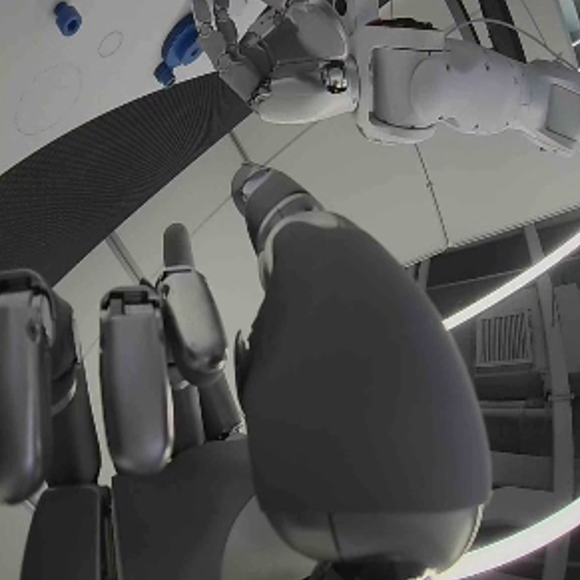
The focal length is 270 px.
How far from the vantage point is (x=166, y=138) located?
51.4cm

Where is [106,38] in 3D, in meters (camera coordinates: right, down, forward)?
(-0.141, -0.163, 0.143)

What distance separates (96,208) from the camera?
48.0cm

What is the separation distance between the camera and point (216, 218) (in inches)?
48.41

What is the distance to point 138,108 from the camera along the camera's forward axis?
1.008ft

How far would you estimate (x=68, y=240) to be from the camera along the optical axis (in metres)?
0.461

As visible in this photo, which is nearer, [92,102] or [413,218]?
[92,102]

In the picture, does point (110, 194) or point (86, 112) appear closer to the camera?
point (86, 112)

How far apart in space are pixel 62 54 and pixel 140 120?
25.0 centimetres

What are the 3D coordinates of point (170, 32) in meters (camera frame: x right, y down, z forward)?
(-0.115, -0.212, 0.205)

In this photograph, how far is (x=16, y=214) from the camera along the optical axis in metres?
0.216

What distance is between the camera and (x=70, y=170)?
0.886 feet

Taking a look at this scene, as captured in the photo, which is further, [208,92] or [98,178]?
[208,92]

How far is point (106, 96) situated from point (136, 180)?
1.405 ft

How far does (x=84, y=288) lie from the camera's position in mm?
1048

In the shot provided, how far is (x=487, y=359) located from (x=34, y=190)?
2.232 meters

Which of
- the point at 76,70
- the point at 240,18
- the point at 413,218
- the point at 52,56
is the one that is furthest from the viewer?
the point at 413,218

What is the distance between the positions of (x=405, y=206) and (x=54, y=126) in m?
1.312

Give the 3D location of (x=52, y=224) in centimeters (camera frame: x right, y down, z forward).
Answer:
(-39.8, -8.9, 33.3)

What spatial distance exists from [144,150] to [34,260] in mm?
287

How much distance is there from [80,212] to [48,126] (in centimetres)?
31.6

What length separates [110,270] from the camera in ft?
3.700

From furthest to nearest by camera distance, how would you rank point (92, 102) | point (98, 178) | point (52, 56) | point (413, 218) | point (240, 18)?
1. point (413, 218)
2. point (98, 178)
3. point (240, 18)
4. point (92, 102)
5. point (52, 56)
